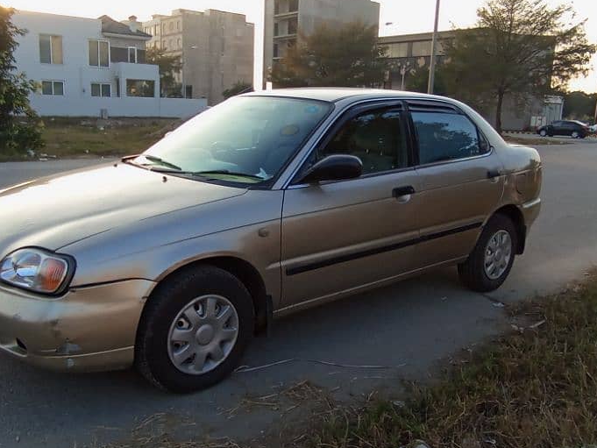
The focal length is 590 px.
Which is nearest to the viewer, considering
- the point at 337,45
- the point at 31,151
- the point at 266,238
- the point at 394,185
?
the point at 266,238

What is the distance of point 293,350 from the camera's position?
3.89 m

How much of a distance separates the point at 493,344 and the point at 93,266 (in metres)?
2.61

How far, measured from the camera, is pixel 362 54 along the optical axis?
163 feet

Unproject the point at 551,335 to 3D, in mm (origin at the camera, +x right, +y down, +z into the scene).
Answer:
(1656, 729, 3936)

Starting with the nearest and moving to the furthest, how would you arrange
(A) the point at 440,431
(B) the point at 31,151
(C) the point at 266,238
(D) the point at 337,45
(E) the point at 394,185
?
1. (A) the point at 440,431
2. (C) the point at 266,238
3. (E) the point at 394,185
4. (B) the point at 31,151
5. (D) the point at 337,45

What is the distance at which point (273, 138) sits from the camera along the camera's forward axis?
3.83 meters

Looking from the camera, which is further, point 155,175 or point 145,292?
point 155,175

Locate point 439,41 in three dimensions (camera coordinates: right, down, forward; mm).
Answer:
(11491, -14864, 48951)

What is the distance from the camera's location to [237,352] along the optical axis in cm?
335

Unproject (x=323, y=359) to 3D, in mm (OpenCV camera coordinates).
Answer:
(155, 862, 3768)

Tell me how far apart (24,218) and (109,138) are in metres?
19.0

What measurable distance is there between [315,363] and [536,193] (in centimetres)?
303

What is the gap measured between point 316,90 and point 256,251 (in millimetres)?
1625

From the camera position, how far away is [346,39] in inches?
1947

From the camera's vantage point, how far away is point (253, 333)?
3556mm

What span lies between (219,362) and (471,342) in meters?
1.85

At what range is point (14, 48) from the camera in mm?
14723

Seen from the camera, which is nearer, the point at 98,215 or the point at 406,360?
the point at 98,215

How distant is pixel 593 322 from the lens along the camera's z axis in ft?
13.7

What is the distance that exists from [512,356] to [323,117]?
1.88 meters

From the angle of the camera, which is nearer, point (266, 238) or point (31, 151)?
point (266, 238)

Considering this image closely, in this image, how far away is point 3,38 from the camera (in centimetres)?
1381
